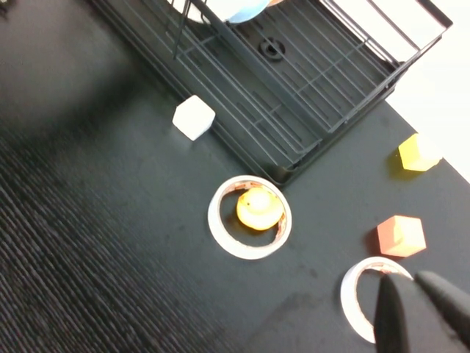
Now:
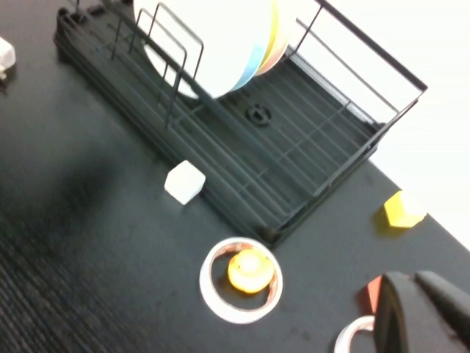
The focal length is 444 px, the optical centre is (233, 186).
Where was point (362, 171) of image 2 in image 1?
[378, 112]
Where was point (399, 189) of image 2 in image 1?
[415, 132]
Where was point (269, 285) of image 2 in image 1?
[277, 224]
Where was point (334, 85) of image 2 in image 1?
[353, 19]
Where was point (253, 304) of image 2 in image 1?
[261, 241]
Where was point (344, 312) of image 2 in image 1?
[352, 252]
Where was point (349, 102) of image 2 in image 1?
[368, 38]
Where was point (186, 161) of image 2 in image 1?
[194, 96]
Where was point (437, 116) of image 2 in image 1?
[460, 54]
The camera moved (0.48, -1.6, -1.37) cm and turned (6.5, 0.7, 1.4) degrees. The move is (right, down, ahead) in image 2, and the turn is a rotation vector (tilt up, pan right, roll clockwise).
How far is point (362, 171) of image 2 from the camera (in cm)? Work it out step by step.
In image 1: (378, 112)
Lens distortion: small
Without the rotation = (378, 112) rotated by (-6.5, -0.7, -1.4) degrees = (369, 160)
Parallax in y = 160 - 171 = -11 px
Pixels from centre = 160 - 186 = -26 px
Depth = (focal length × move down - pixels from centre × move ahead) / parallax = (444 × (-1.6) - (-26) × (-1.37)) / (-11) = (-710.4 - 35.62) / (-11) = -746.02 / (-11) = 67.8 cm
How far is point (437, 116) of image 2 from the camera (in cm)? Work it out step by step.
In image 1: (460, 54)
Lens distortion: small
Without the rotation = (460, 54) rotated by (-6.5, -0.7, -1.4) degrees = (445, 103)
Parallax in y = 103 - 116 = -13 px
Pixels from centre = 103 - 186 = -83 px
Depth = (focal length × move down - pixels from centre × move ahead) / parallax = (444 × (-1.6) - (-83) × (-1.37)) / (-13) = (-710.4 - 113.71) / (-13) = -824.11 / (-13) = 63.4 cm
